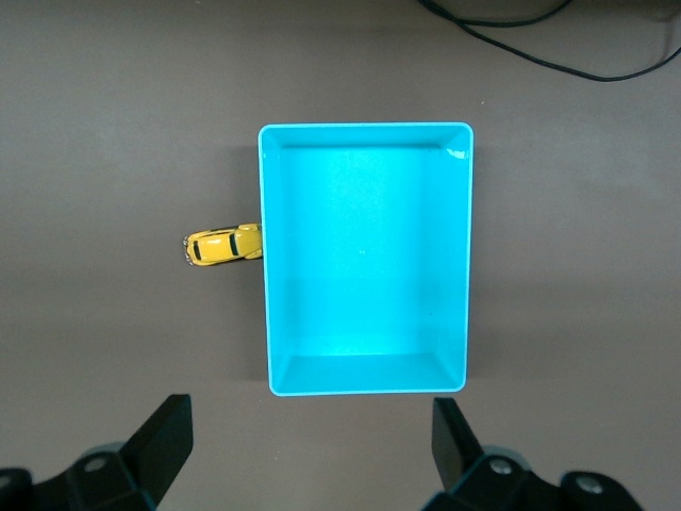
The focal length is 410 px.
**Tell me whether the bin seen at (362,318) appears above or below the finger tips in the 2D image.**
above

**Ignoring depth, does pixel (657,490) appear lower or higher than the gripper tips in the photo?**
lower

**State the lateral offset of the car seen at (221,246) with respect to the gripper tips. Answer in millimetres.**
left by 143 mm

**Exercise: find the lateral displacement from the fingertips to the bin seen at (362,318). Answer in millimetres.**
right by 42 mm

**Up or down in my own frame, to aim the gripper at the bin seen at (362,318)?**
down

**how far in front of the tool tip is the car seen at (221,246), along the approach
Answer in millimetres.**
about 378 mm

